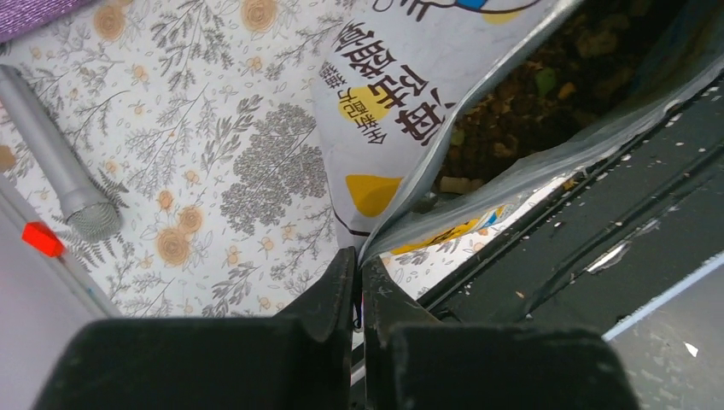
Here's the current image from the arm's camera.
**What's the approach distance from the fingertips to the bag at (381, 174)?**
About 1.1 in

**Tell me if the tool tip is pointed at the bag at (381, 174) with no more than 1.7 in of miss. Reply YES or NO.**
YES

